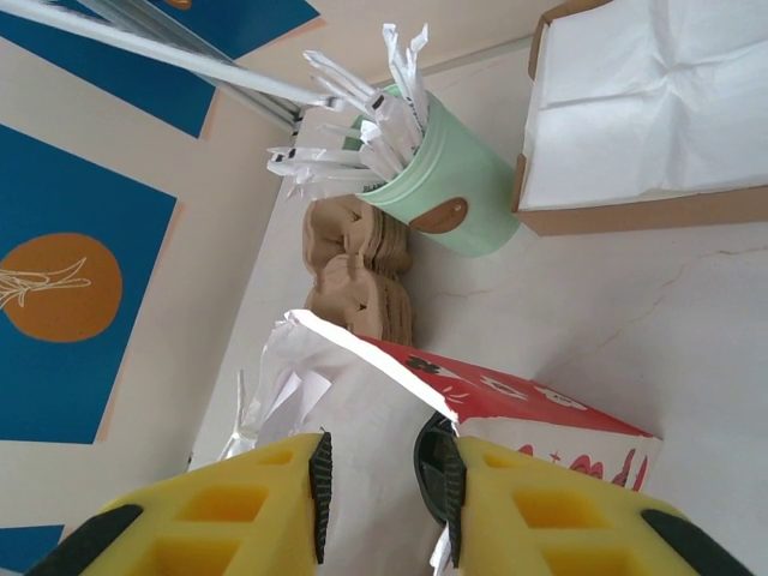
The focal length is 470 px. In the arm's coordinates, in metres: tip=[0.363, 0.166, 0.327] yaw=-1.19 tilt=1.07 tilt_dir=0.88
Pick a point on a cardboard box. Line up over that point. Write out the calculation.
Cardboard box: pixel (745, 204)
Spot straight below the gripper: (701, 483)
Gap right in the image ≈ 0.071 m
Gap up in the image ≈ 0.171 m
Image right, in the arm's axes = (cos(yaw), sin(yaw)) = (cos(-1.19), sin(-1.19)) = (0.372, -0.928)
Image up, in the arm's axes = (-sin(yaw), cos(yaw)) = (0.928, 0.372)
Move = gap right * image right + gap up * image up = 0.071 * (0.372, -0.928) + 0.171 * (0.928, 0.372) = (0.185, -0.002) m
New position = tip + move = (0.363, 0.166) + (0.185, -0.002) = (0.548, 0.164) m
Distance to move = sqrt(0.185^2 + (-0.002)^2) = 0.185 m
Lined up already (within 0.02 m)? 0.185 >= 0.02, so no
